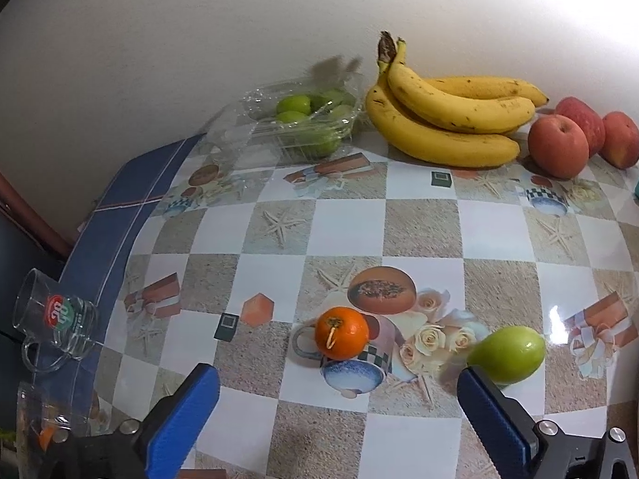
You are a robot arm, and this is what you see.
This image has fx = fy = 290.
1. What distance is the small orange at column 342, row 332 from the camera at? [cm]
18.3 cm
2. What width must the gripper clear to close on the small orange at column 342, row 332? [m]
0.036 m
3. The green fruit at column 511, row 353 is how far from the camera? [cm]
14.8 cm
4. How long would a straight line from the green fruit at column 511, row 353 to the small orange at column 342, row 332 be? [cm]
10.9 cm
